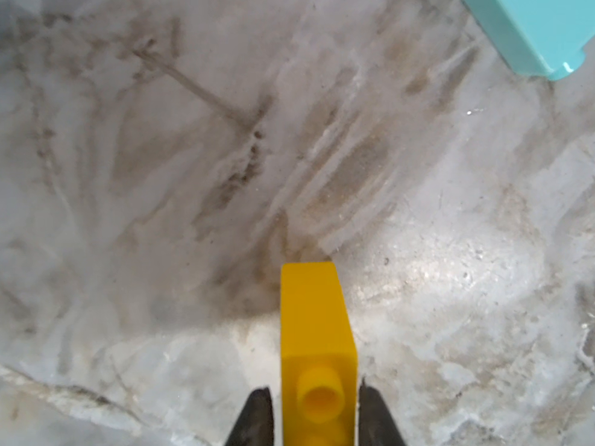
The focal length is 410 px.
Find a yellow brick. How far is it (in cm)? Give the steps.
Pixel: (319, 351)
Endpoints: (282, 377), (356, 376)
Apparent span = √((356 - 282)² + (377 - 376)²) = 74 px
True span ≈ 1.5 cm
Depth = focal length · true span / apparent span = 410 · 1.5 / 74 = 8.3 cm
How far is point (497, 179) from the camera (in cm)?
11.9
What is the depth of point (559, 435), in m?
0.144
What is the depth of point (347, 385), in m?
0.084
